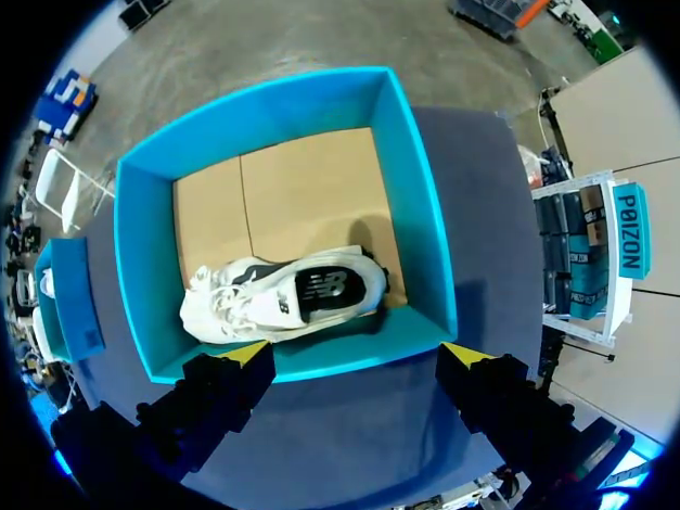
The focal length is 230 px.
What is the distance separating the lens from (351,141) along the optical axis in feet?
1.058

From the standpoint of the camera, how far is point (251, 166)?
32.0 cm

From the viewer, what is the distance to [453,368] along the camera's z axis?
0.086 meters

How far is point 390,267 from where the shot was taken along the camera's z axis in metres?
0.327

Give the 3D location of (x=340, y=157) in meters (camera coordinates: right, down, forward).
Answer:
(-0.002, -0.146, 0.323)

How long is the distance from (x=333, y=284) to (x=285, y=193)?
0.152m

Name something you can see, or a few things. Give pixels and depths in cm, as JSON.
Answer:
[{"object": "white sneaker", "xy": [282, 294], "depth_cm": 22.0}]

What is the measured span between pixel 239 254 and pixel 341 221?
0.527 feet

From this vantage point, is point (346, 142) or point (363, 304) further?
point (346, 142)

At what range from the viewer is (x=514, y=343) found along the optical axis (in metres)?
0.334

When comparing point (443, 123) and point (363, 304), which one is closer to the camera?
point (363, 304)

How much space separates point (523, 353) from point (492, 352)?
0.338 ft

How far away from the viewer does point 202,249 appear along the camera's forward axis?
32.0 cm

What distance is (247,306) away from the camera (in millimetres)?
232

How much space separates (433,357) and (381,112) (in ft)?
1.243

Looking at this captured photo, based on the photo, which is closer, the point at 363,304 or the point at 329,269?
the point at 363,304

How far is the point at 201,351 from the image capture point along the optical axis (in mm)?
293

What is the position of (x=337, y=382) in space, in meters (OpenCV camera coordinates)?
(-0.006, 0.204, 0.327)
